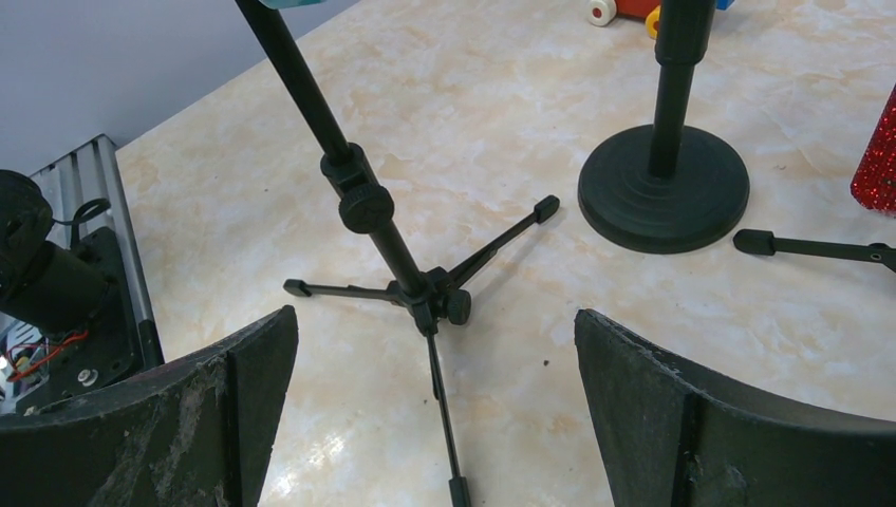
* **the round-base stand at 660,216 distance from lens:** 29.6 cm.
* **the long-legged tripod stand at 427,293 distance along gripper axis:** 7.6 cm.
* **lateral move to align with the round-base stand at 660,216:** Right 14.3 cm.
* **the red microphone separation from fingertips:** 21.9 cm.
